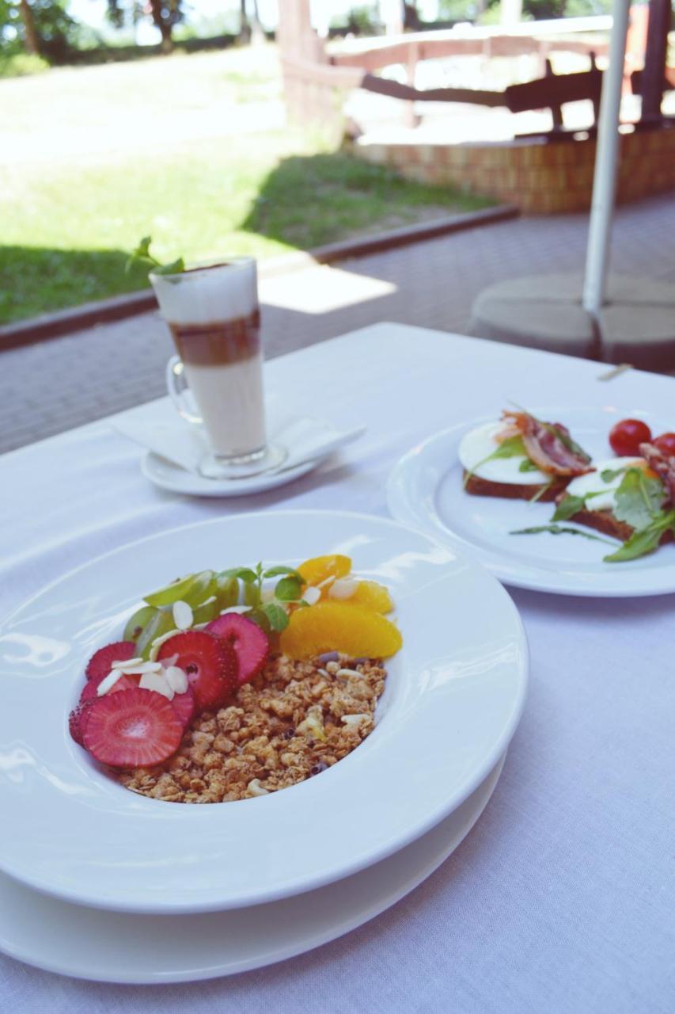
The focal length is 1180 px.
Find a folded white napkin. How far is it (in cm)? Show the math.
Pixel: (195, 444)
Edges: (114, 425), (354, 439)
Size in the image = sqrt((354 - 114)**2 + (439 - 425)**2) = 240 px
Physical size ~ 18.3 cm
Distance from the camera = focal length * physical size / size in the image = 1180 * 18.3 / 240 = 90.0 cm
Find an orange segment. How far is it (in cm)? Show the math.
Pixel: (339, 632)
Edges: (284, 630), (400, 634)
Size in the image = sqrt((400 - 284)**2 + (634 - 630)**2) = 116 px
Physical size ~ 6.1 cm
Distance from the camera = focal length * physical size / size in the image = 1180 * 6.1 / 116 = 62.1 cm
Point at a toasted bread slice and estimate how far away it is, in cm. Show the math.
Pixel: (515, 489)
Edges: (464, 487), (563, 489)
Size in the image = sqrt((563 - 464)**2 + (489 - 487)**2) = 99 px
Physical size ~ 6.6 cm
Distance from the camera = focal length * physical size / size in the image = 1180 * 6.6 / 99 = 78.7 cm
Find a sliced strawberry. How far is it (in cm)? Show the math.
Pixel: (132, 729)
Edges: (82, 731), (181, 727)
Size in the image = sqrt((181 - 82)**2 + (731 - 727)**2) = 99 px
Physical size ~ 4.8 cm
Distance from the camera = focal length * physical size / size in the image = 1180 * 4.8 / 99 = 57.2 cm
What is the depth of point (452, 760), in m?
0.544
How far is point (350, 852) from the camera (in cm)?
51.2
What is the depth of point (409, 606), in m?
0.643
